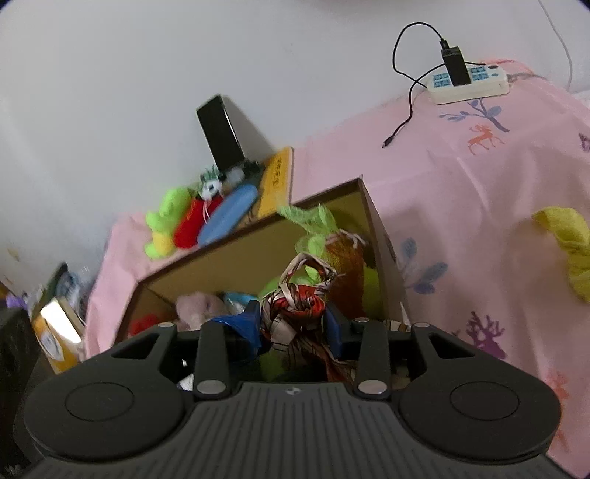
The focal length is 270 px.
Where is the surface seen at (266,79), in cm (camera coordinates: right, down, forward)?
(-5.5, -32.5, 48.5)

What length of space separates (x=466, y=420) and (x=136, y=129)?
2.382ft

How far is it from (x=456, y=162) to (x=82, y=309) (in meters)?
0.953

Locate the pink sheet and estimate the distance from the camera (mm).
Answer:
(479, 206), 245 mm

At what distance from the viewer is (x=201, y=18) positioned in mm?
383

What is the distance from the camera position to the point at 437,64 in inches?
16.79

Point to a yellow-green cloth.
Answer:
(568, 243)

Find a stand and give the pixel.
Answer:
[250,167]

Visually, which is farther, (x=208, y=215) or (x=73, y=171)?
(x=73, y=171)

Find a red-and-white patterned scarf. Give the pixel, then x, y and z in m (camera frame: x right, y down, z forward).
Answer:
(299, 306), at (0.002, 0.031, 0.130)

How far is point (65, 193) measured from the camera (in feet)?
2.189

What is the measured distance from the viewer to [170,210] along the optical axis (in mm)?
585

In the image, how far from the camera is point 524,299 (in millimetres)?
164

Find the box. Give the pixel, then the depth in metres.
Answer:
(221, 258), 0.285 metres

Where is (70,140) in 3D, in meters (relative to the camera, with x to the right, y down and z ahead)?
(-0.630, -0.283, 0.543)

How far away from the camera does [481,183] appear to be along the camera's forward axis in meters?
0.261

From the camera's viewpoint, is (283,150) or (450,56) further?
(283,150)

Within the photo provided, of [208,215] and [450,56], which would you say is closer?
[450,56]

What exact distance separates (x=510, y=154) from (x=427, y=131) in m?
0.154

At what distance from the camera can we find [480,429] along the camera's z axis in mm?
36

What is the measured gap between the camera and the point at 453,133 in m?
0.343

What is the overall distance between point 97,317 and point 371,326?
71.8 centimetres
